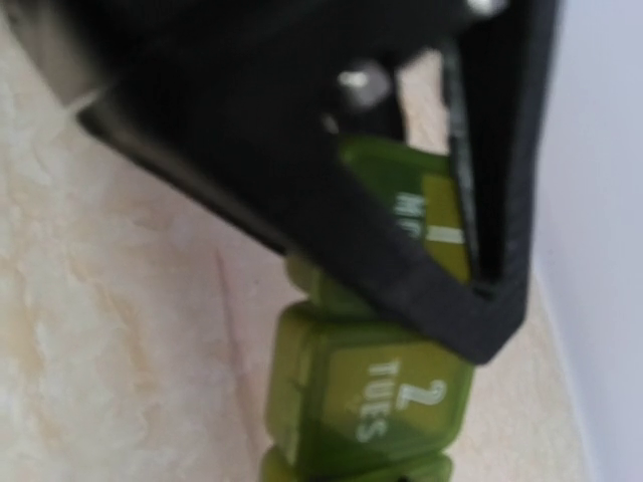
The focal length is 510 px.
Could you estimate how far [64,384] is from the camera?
208 mm

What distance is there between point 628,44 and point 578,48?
57 mm

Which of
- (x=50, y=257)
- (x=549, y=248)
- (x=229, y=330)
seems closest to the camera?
(x=50, y=257)

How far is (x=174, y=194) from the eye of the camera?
0.276 meters

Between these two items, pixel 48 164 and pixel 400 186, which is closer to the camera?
pixel 400 186

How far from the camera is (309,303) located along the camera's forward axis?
87 mm

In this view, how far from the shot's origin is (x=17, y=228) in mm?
213

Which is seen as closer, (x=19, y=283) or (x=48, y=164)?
(x=19, y=283)

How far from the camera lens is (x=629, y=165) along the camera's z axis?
502 mm

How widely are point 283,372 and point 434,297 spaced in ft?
0.096

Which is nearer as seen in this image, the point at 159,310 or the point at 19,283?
the point at 19,283

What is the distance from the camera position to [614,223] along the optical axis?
519mm

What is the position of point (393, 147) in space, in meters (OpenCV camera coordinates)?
(0.012, -0.015, 0.079)

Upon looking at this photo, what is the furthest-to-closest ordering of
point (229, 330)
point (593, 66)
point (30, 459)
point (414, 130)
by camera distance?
point (593, 66) > point (414, 130) > point (229, 330) > point (30, 459)

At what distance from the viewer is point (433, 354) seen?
9.0cm

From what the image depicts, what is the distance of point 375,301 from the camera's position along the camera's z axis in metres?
0.071

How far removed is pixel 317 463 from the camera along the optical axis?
8.2cm

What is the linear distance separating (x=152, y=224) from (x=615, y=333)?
513 mm

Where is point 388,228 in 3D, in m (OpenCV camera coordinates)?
(0.009, -0.002, 0.063)

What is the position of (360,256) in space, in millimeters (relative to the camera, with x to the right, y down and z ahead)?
(5, 2, 63)

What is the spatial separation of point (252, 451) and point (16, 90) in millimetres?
222

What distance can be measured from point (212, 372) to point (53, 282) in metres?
0.092

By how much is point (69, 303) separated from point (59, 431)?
5.7 centimetres
